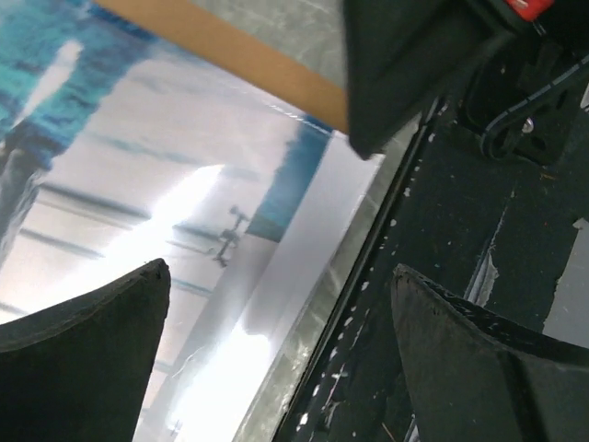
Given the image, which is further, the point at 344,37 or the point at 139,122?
the point at 139,122

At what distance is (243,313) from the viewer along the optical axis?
0.712 ft

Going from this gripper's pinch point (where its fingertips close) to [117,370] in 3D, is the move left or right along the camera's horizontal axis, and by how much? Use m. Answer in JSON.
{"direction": "left", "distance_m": 0.042}

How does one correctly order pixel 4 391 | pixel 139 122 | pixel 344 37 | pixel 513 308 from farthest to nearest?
1. pixel 513 308
2. pixel 139 122
3. pixel 344 37
4. pixel 4 391

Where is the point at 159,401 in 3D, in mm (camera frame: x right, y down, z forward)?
(-70, 94, 206)

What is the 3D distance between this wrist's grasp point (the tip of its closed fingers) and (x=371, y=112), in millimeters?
76

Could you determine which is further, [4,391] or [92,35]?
[92,35]

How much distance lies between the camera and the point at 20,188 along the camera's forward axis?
20.4 cm

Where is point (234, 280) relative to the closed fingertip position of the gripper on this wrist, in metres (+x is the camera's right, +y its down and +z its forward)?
(-0.027, 0.014, 0.068)

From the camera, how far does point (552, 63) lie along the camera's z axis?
24.4cm

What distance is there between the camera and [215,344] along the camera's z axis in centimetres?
21.3

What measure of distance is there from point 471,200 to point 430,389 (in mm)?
168

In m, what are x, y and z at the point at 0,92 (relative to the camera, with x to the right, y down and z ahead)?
(-0.155, -0.068, 0.208)

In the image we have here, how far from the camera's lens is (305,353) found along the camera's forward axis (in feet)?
0.726

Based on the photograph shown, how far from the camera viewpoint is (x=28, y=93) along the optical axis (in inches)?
8.25

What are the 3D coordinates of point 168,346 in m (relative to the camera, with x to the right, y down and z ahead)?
(-0.066, 0.066, 0.209)

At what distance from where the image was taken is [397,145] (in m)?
0.241

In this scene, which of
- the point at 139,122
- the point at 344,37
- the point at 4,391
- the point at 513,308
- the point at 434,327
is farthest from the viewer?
the point at 513,308

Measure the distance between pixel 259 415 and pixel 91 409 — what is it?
0.459 ft

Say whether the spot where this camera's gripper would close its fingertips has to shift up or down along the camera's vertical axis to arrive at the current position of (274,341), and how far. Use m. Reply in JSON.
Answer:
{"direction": "down", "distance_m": 0.048}

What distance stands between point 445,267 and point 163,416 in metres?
0.179

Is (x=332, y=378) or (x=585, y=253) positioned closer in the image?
(x=332, y=378)

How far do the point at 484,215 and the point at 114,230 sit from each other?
21.5 centimetres

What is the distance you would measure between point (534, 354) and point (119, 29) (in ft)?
0.797

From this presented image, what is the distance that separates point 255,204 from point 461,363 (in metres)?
0.154

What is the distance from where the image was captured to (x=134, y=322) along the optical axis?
11.6cm

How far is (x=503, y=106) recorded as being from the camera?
242 millimetres
